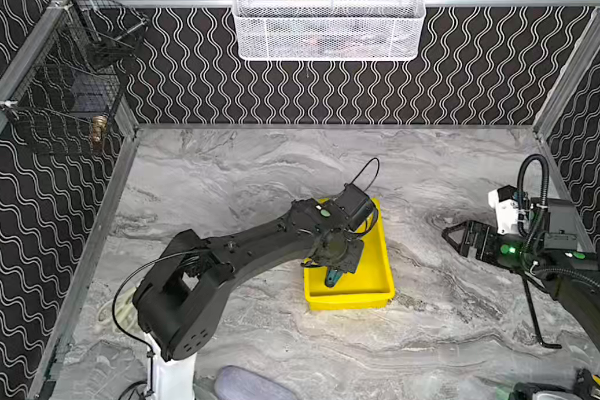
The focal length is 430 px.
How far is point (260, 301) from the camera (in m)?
0.91
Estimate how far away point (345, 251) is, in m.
0.77
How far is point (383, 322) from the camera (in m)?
0.89
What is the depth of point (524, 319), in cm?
88.7
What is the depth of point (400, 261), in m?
0.97
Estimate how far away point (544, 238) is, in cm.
66.0
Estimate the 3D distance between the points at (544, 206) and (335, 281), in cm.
40.9
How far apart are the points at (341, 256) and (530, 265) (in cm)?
30.3
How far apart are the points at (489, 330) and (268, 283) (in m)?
0.47
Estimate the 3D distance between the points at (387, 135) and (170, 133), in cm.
61.2
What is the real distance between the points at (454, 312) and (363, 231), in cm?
31.0
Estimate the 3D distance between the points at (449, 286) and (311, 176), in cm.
42.4
